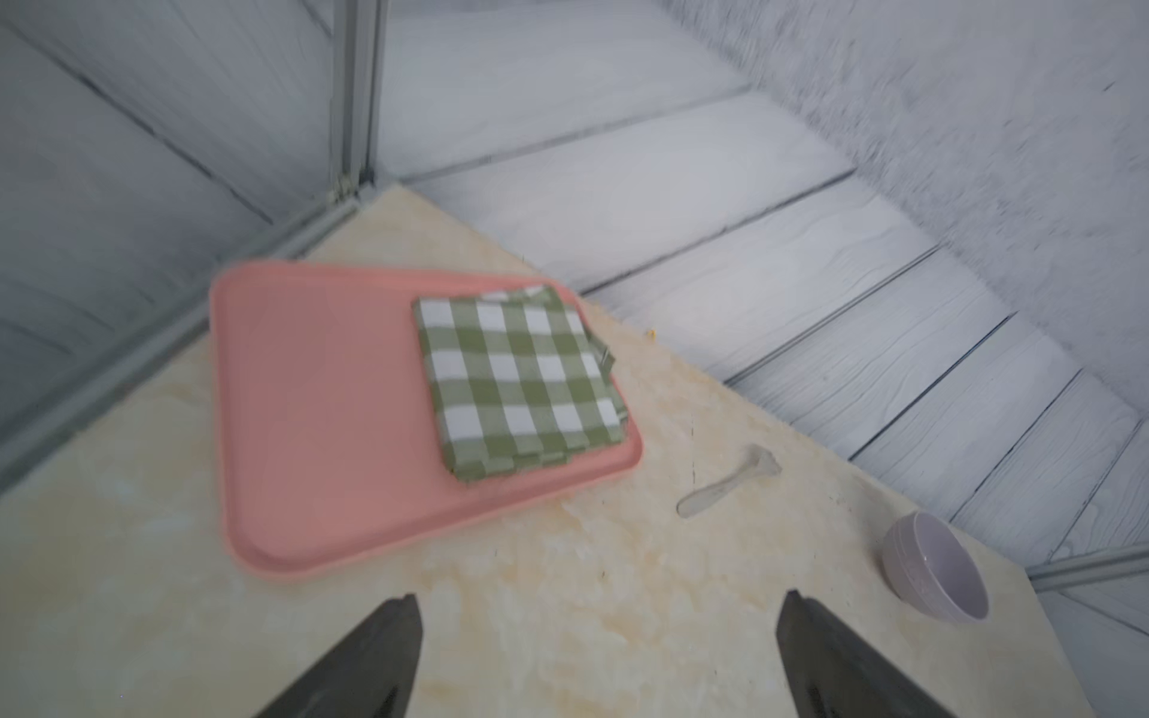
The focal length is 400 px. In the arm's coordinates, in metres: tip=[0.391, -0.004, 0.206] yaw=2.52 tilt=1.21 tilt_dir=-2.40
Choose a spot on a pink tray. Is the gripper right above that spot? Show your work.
Pink tray: at (311, 404)
Going straight down, the gripper lands at: (422, 679)
Offset right in the picture: about -0.111 m
Offset up in the picture: about 0.142 m
Picture right, in the arm's axes = (cos(yaw), sin(yaw)) = (cos(2.52), sin(2.52)) = (-0.813, 0.582)
Picture up, in the arm's axes = (-sin(yaw), cos(yaw)) = (-0.582, -0.813)
Move = offset right * picture right + offset up * picture up = -0.111 * (-0.813, 0.582) + 0.142 * (-0.582, -0.813) = (0.008, -0.180) m
New position = tip + move = (0.391, -0.004) + (0.008, -0.180) = (0.399, -0.184) m
Length of the move = sqrt(0.008^2 + (-0.180)^2) = 0.180 m
Lined up (within 0.02 m)? 0.180 >= 0.02, so no
